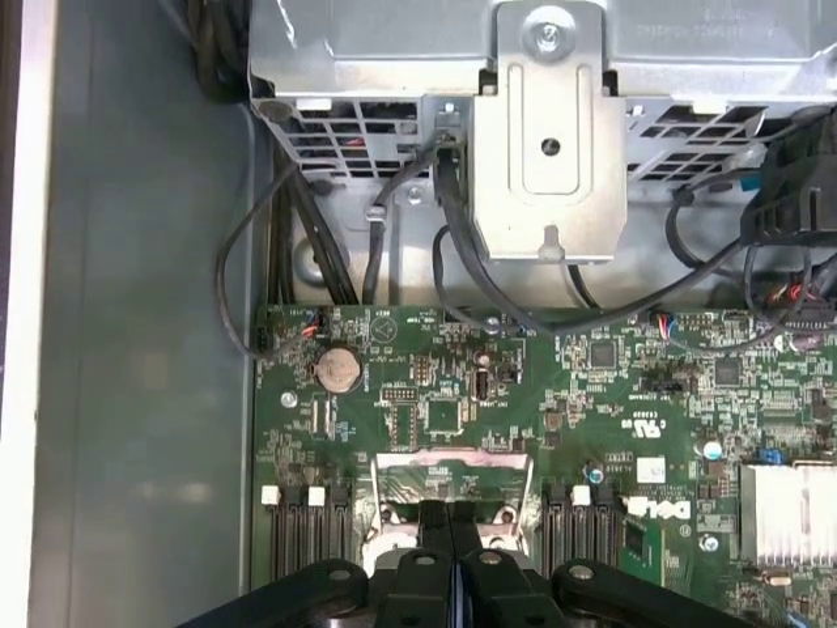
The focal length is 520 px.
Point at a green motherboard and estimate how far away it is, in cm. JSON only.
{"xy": [632, 452], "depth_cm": 23.9}
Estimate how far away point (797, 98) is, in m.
0.17
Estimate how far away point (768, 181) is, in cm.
19.1
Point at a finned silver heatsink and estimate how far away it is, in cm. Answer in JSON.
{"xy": [789, 504], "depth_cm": 22.8}
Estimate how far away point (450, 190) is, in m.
0.18
